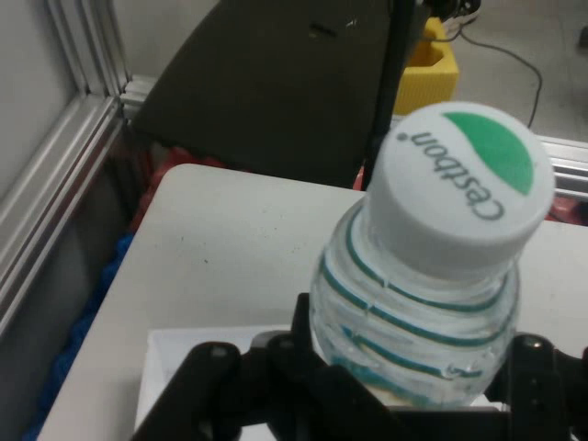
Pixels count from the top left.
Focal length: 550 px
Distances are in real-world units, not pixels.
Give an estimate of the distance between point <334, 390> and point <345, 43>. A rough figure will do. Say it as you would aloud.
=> nine hundred thirty millimetres
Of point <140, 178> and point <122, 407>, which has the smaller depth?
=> point <122, 407>
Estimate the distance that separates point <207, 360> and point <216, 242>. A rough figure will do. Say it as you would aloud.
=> five hundred forty millimetres
